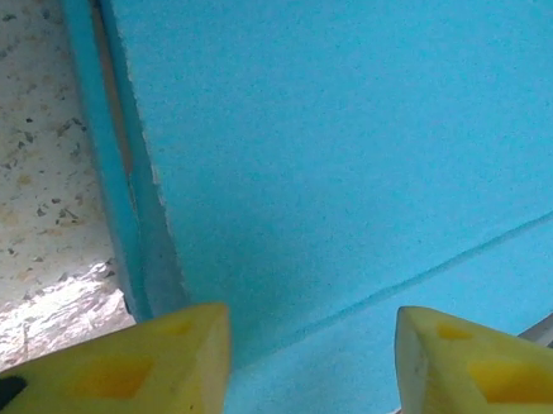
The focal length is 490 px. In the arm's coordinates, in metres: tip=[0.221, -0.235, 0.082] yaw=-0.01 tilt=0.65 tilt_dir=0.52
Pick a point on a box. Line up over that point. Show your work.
Box: pixel (381, 75)
Going straight down, the gripper lands at: (266, 294)
Gap right in the picture ≈ 0.038 m
Gap up in the picture ≈ 0.047 m
Picture right, in the arm's axes = (cos(yaw), sin(yaw)) = (cos(-0.01), sin(-0.01)) = (1.000, -0.010)
Picture up, in the arm's axes = (-sin(yaw), cos(yaw)) = (0.010, 1.000)
Move = gap right × picture right + gap up × picture up = 0.038 × (1.000, -0.010) + 0.047 × (0.010, 1.000) = (0.038, 0.047) m
New position = tip + move = (0.221, -0.235) + (0.038, 0.047) = (0.259, -0.188) m
Length of the move = √(0.038² + 0.047²) = 0.060 m
Lined up already (within 0.02 m)? 0.060 ≥ 0.02, so no
